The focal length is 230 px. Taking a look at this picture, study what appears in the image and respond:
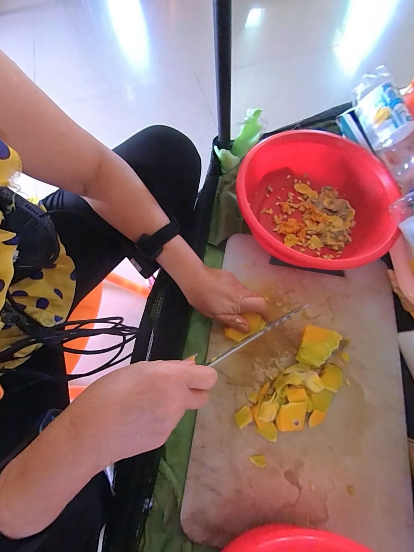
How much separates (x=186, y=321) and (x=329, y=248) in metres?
0.310

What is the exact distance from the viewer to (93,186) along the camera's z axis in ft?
0.989

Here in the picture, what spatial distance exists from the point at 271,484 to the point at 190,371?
0.248m

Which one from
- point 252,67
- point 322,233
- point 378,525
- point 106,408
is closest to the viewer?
point 106,408

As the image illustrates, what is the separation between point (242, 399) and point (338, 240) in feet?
1.144

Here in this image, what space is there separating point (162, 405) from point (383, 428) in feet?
1.179

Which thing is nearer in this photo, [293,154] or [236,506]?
[236,506]

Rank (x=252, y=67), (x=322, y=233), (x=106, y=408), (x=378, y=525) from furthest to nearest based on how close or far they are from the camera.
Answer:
1. (x=252, y=67)
2. (x=322, y=233)
3. (x=378, y=525)
4. (x=106, y=408)

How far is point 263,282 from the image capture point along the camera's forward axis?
0.430 meters

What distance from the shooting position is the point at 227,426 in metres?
0.350

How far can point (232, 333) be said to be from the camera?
36.6cm

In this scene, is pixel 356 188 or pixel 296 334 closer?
pixel 296 334

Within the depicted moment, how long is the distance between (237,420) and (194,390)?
0.164 metres

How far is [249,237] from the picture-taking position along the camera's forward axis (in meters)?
0.463

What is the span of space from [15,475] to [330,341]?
0.375 m

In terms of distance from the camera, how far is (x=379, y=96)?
395mm

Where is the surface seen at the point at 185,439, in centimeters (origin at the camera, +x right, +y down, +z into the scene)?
(-3.3, 25.2, 35.3)

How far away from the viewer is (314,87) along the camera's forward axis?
118.5 centimetres

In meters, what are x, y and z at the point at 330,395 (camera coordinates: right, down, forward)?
(0.191, 0.186, 0.355)

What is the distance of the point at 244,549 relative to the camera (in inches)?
9.20

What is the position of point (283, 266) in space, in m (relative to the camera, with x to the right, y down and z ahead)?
(0.148, -0.018, 0.441)

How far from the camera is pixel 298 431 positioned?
1.124ft

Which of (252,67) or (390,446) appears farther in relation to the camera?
(252,67)
